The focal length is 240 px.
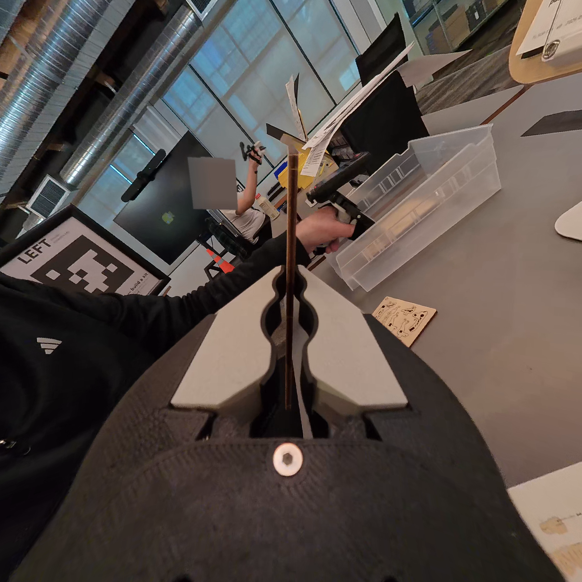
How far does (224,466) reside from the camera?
0.158 feet

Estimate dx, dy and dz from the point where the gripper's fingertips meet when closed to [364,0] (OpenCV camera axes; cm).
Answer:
(108.2, -426.9, 344.4)

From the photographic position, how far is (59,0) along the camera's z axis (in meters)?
2.05

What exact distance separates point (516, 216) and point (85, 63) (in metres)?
3.79

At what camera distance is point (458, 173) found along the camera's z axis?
36.4 cm

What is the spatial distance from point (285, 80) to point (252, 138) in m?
1.06

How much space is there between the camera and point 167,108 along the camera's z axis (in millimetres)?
4188

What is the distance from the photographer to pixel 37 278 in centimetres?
58.3

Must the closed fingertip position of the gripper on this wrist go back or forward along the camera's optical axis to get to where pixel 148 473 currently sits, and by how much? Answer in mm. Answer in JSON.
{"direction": "back", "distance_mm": 105}

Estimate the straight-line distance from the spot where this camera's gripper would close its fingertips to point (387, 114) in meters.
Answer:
0.62

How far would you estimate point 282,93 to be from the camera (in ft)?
14.05

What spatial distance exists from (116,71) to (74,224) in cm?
476.3

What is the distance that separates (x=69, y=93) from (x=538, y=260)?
396.2 cm

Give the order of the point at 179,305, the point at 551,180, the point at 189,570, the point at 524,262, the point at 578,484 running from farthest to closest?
the point at 179,305
the point at 551,180
the point at 524,262
the point at 578,484
the point at 189,570

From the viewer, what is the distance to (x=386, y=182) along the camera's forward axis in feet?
1.81

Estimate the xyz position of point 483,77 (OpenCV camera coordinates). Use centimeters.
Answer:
(205.4, -227.4, 260.3)

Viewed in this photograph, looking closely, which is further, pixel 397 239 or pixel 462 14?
pixel 462 14

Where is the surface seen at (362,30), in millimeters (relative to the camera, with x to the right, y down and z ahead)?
(1144, -4181, 3914)

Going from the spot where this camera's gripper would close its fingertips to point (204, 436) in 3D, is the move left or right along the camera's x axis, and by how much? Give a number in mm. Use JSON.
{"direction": "left", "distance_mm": 21}

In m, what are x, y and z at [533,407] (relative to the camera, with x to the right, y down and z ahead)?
(0.199, 0.096, 0.201)

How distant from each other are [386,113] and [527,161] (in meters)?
0.31

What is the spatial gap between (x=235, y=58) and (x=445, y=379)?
18.158ft

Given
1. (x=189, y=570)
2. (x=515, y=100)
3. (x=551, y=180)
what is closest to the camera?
(x=189, y=570)

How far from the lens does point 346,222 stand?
477 mm

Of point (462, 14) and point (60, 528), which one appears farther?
point (462, 14)

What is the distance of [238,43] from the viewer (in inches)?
155.06

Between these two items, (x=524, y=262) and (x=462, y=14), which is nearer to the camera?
(x=524, y=262)
